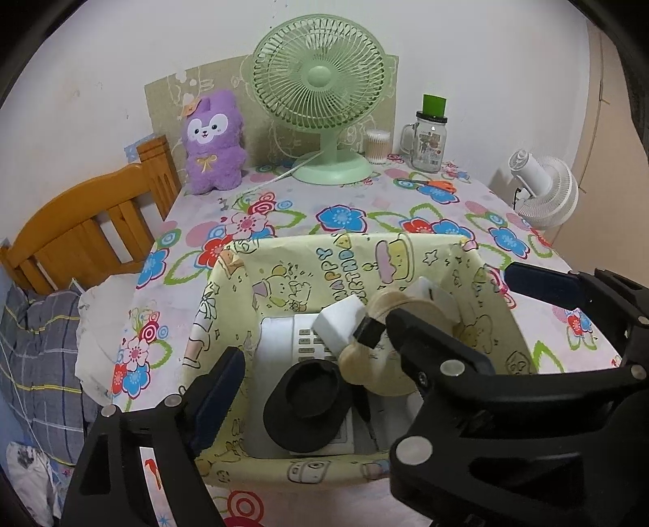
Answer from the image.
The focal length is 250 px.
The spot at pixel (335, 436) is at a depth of 14.5 cm.
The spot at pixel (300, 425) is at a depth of 14.4 cm.
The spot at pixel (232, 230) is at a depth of 36.0 cm.
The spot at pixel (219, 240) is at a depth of 34.3 cm.
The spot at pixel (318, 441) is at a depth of 13.9 cm.
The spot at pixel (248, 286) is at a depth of 19.5 cm.
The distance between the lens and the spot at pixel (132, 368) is 20.0 cm.
